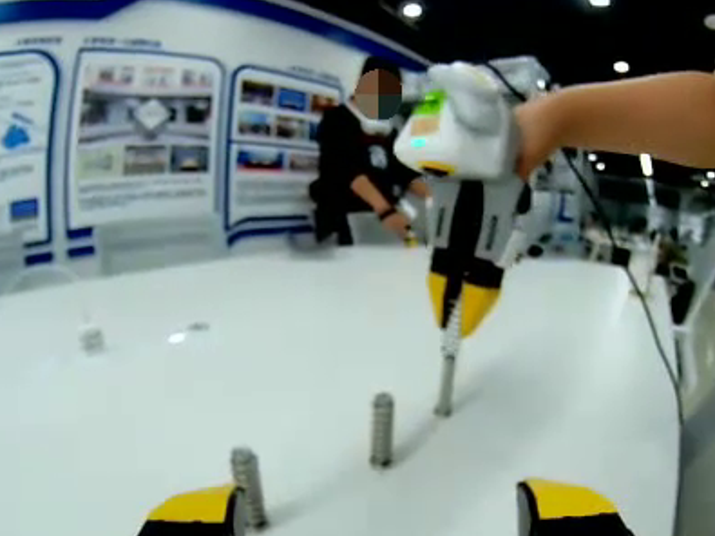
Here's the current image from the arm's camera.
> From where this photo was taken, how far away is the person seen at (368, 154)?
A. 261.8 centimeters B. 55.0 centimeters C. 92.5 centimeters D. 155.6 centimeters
D.
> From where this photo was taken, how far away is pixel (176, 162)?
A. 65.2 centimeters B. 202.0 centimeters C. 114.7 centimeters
B.
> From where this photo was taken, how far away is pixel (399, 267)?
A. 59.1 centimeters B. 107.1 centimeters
B.
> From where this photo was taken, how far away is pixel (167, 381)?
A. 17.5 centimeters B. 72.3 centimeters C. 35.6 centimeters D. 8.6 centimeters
C.
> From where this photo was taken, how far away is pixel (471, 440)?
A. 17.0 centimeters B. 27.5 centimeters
B.
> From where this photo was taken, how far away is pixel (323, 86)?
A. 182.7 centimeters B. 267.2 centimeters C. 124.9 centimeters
B.
